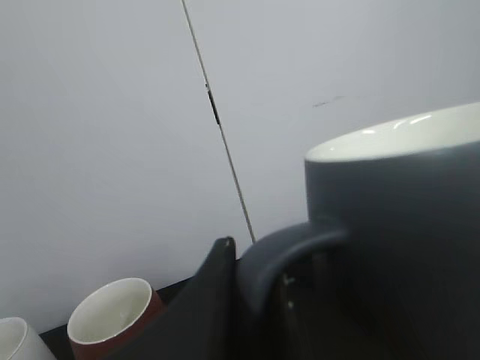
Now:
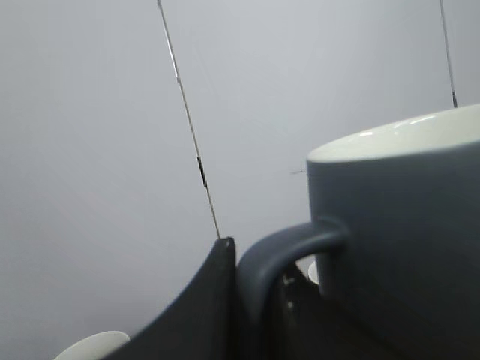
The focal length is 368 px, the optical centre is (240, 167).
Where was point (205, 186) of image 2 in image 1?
[218, 123]
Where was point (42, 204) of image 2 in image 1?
[43, 148]
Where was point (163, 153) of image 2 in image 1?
[170, 87]
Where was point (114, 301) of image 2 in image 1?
[131, 243]
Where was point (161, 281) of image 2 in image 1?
[177, 222]
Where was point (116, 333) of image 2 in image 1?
[136, 280]
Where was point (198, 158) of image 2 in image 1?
[208, 92]
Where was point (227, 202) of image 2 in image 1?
[242, 139]
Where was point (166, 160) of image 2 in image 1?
[173, 95]
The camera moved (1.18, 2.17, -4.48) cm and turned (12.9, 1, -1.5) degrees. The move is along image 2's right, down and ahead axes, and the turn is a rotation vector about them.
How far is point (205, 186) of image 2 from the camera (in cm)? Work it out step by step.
Match in image 1: (218, 123)
Lens distortion: small
Without the rotation = (218, 123) rotated by (-12.9, -1, 1.5) degrees = (212, 206)
Disparity in y = 206 - 186 = 20 px
Pixels from centre = 206 - 167 = 39 px
Depth = (focal length · move down - pixels from centre · move ahead) / disparity = (368 · 2.17 - 39 · (-4.48)) / 20 = (798.56 - (-174.72)) / 20 = 973.28 / 20 = 48.7 cm
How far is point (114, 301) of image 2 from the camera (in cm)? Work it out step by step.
Match in image 1: (131, 243)
Lens distortion: small
Without the rotation = (131, 243) rotated by (-12.9, -1, 1.5) degrees = (112, 333)
Disparity in y = 333 - 301 = 32 px
Pixels from centre = 333 - 167 = 166 px
Depth = (focal length · move down - pixels from centre · move ahead) / disparity = (368 · 2.17 - 166 · (-4.48)) / 32 = (798.56 - (-743.68)) / 32 = 1542.24 / 32 = 48.2 cm
